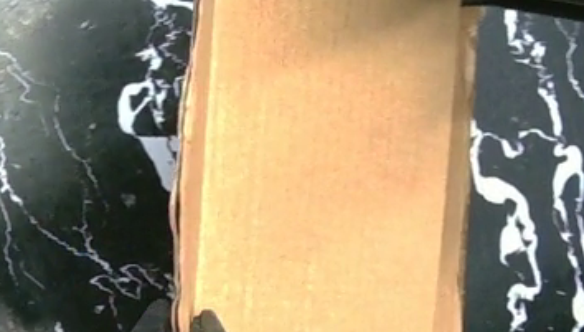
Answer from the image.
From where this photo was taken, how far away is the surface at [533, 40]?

370 millimeters

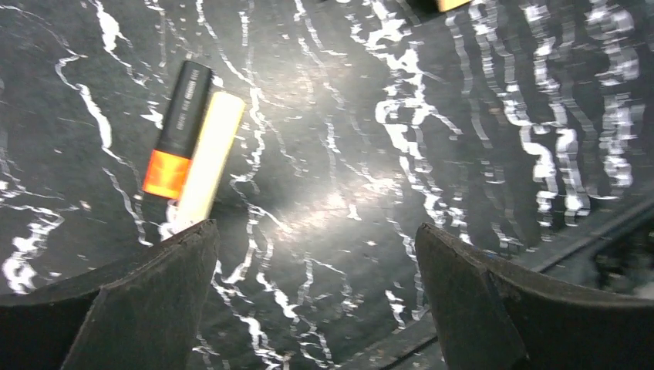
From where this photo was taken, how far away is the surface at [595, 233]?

395 millimeters

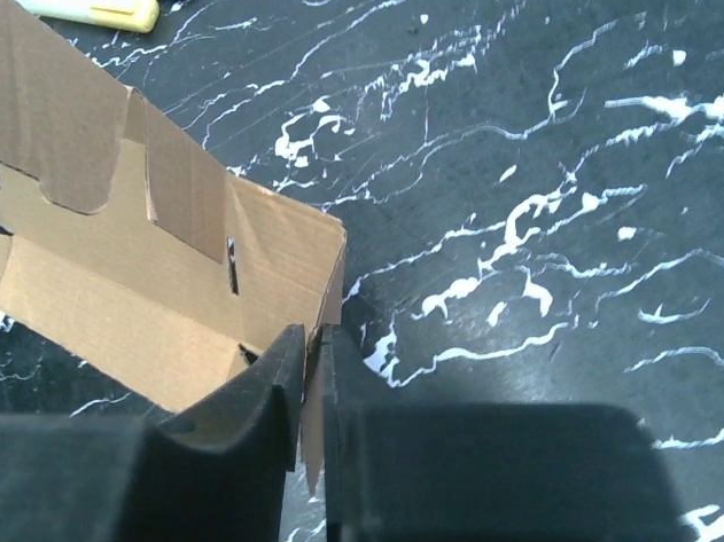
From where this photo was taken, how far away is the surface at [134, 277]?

250 millimeters

